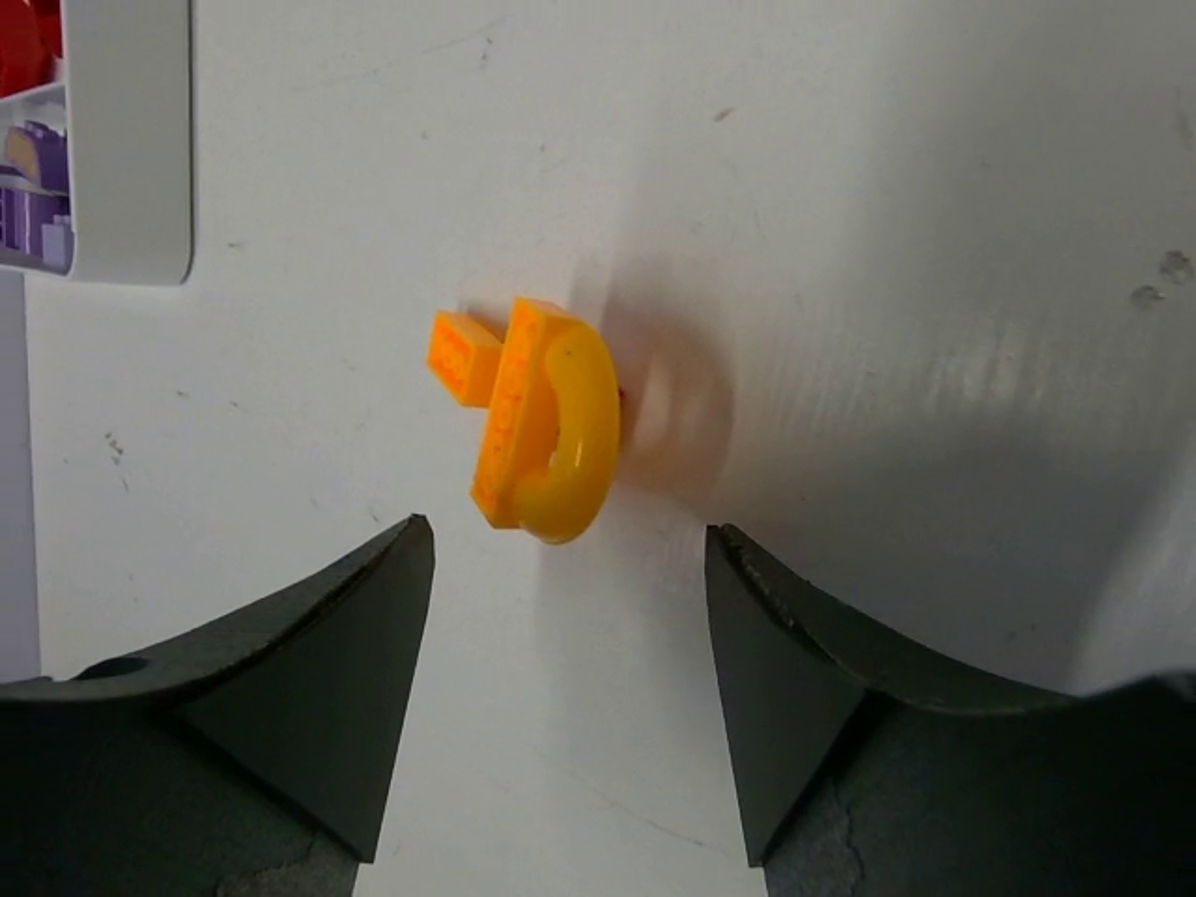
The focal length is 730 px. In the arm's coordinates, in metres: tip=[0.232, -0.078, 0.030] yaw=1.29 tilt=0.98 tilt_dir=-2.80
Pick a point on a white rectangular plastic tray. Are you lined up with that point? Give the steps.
White rectangular plastic tray: at (118, 94)
Spot straight below the gripper: (566, 540)
Offset right in the picture ~ -0.239 m
Offset up in the picture ~ 0.135 m
Picture right, in the arm's axes = (cos(yaw), sin(yaw)) = (cos(1.29), sin(1.29)) = (0.277, 0.961)
Picture up, in the arm's axes = (-sin(yaw), cos(yaw)) = (-0.961, 0.277)
Move = offset right * picture right + offset up * picture up = -0.239 * (0.277, 0.961) + 0.135 * (-0.961, 0.277) = (-0.196, -0.192) m
Target = tip + move = (0.232, -0.078) + (-0.196, -0.192) = (0.036, -0.270) m
Length of the move = sqrt((-0.196)**2 + (-0.192)**2) = 0.274 m
Lined up (within 0.02 m)? 0.274 >= 0.02, so no
